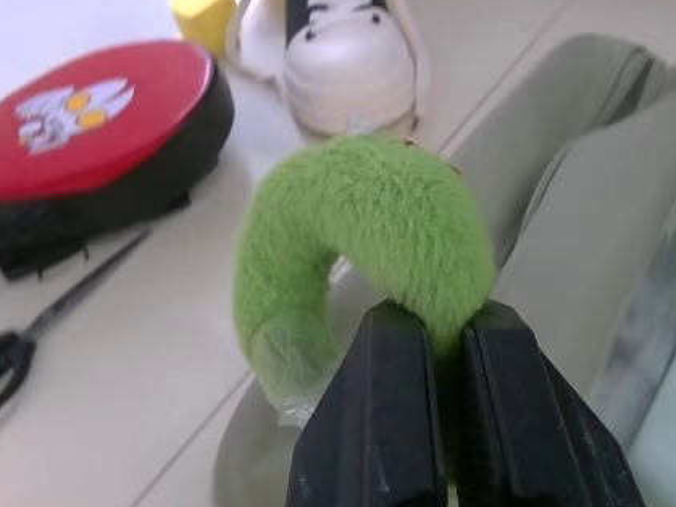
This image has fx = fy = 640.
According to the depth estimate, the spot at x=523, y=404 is 2.6 inches from the camera.
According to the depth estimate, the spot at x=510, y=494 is 2.3 inches from the camera.
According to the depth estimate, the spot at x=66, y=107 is 18.4 inches from the camera.
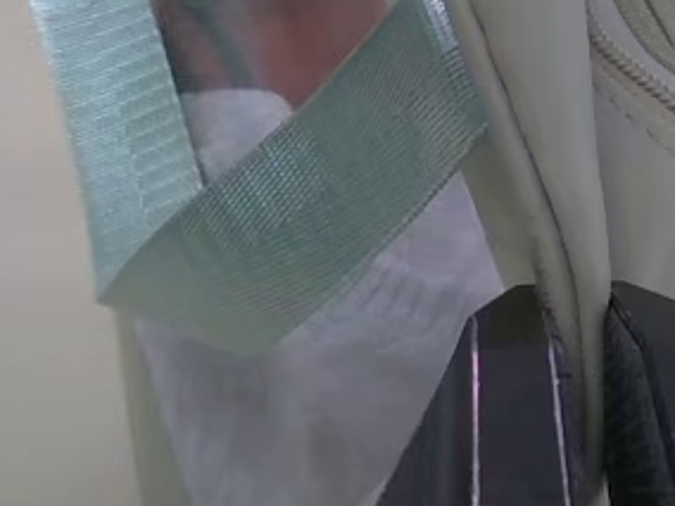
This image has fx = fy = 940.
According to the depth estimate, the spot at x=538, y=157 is 3.5 inches from the camera.
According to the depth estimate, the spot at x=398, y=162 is 4.3 inches from the camera.
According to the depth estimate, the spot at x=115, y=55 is 6.8 inches from the camera.
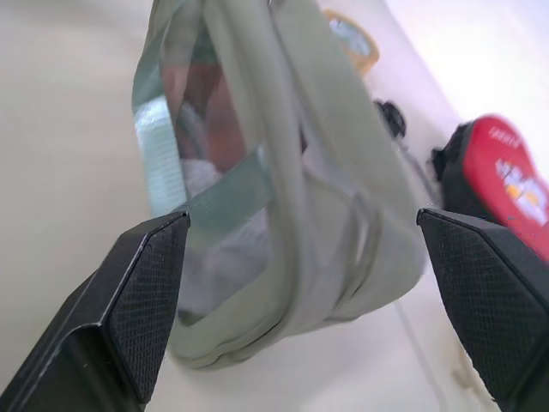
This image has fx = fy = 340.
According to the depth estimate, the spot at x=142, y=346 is 2.7 inches from the camera.
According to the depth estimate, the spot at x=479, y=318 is 2.9 inches from the camera.
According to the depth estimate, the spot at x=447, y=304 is 3.4 inches from the camera.
